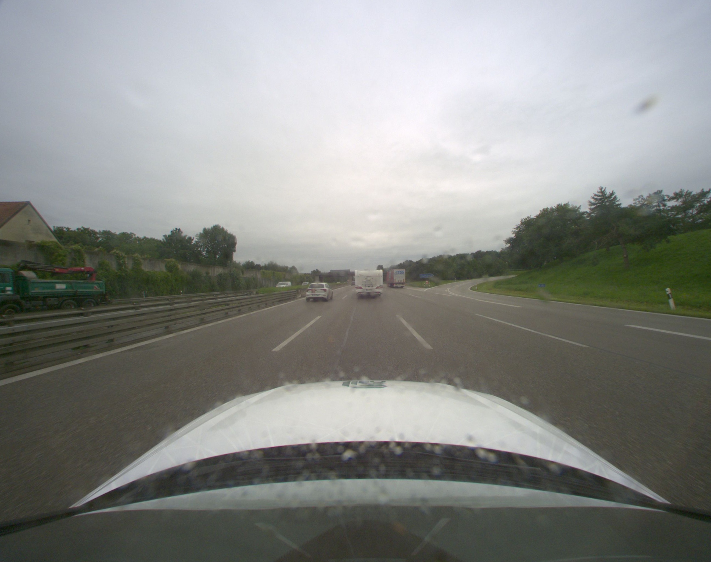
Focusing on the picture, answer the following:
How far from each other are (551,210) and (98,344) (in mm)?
59201

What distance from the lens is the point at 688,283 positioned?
1925 cm

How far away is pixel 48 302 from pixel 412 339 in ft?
81.6

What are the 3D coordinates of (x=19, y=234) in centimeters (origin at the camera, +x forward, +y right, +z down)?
(2917, -3734, -485)

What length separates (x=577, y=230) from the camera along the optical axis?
128 feet

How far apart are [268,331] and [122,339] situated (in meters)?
3.88

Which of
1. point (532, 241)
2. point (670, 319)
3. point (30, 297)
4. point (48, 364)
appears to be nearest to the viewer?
point (48, 364)

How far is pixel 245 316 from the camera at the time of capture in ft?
39.8

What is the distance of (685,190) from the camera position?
1430 inches

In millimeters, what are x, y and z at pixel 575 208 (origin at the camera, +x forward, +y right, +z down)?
(44004, 35532, -11648)

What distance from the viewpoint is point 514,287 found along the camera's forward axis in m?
34.9

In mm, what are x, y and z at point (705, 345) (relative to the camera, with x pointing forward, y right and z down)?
(5928, 7679, 1451)

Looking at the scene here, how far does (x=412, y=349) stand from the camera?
5.75 m

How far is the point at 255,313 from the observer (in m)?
13.3

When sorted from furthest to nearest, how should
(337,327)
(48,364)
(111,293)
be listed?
(111,293) → (337,327) → (48,364)

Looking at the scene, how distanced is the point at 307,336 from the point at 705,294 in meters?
23.1

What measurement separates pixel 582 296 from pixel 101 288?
38.6 metres

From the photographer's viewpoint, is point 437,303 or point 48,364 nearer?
point 48,364

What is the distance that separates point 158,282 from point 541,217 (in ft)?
214

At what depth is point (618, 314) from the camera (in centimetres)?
1109

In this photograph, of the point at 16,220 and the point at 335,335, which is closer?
the point at 335,335

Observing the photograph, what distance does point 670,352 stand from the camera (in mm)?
5346

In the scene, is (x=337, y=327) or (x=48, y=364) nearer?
(x=48, y=364)
